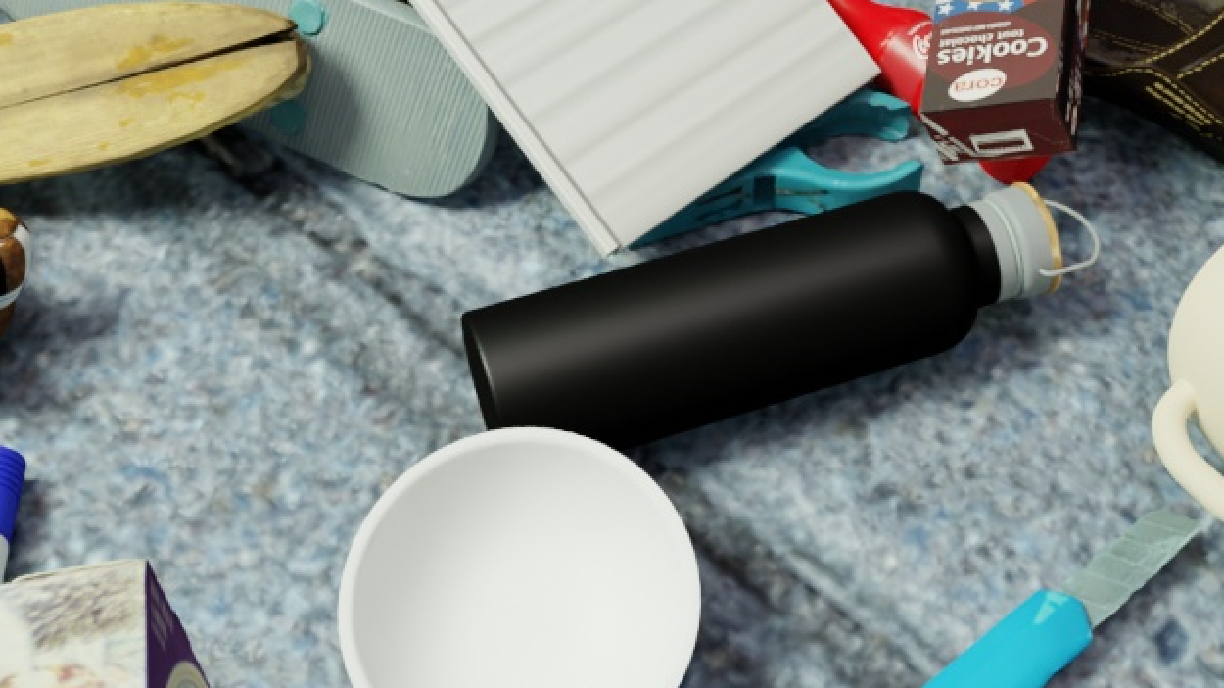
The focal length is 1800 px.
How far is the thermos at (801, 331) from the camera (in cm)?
64.0
